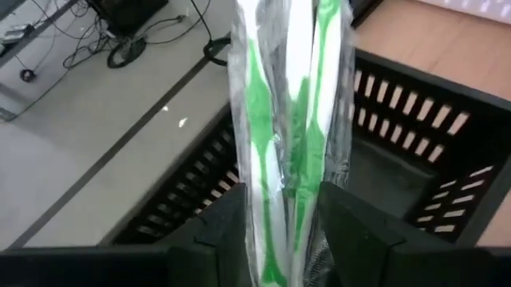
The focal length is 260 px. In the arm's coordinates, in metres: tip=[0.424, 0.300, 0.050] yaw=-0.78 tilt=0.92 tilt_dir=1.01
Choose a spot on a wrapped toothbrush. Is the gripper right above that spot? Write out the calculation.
Wrapped toothbrush: pixel (279, 183)
Spot straight below the gripper: (281, 191)
Error right in the image ≈ 0.001 m
Error up in the image ≈ 0.002 m
Image right, in the arm's axes = (cos(yaw), sin(yaw)) = (cos(-0.78), sin(-0.78)) = (0.711, -0.703)
Image up, in the arm's axes = (-sin(yaw), cos(yaw)) = (0.703, 0.711)
Move = error right × image right + error up × image up = 0.001 × (0.711, -0.703) + 0.002 × (0.703, 0.711) = (0.002, 0.001) m
Target = tip + move = (0.424, 0.300) + (0.002, 0.001) = (0.426, 0.301) m
Length of the move = √(0.002² + 0.001²) = 0.002 m
Lined up (within 0.02 m)? 0.002 < 0.02, so yes
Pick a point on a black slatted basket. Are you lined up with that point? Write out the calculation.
Black slatted basket: pixel (415, 119)
Spot straight below the gripper: (281, 191)
Error right in the image ≈ 0.064 m
Error up in the image ≈ 0.034 m
Image right, in the arm's axes = (cos(yaw), sin(yaw)) = (cos(-0.78), sin(-0.78)) = (0.711, -0.703)
Image up, in the arm's axes = (-sin(yaw), cos(yaw)) = (0.703, 0.711)
Move = error right × image right + error up × image up = 0.064 × (0.711, -0.703) + 0.034 × (0.703, 0.711) = (0.069, -0.021) m
Target = tip + move = (0.424, 0.300) + (0.069, -0.021) = (0.493, 0.279) m
Length of the move = √(0.069² + (-0.021)²) = 0.072 m
Lined up (within 0.02 m)? 0.072 ≥ 0.02, so no
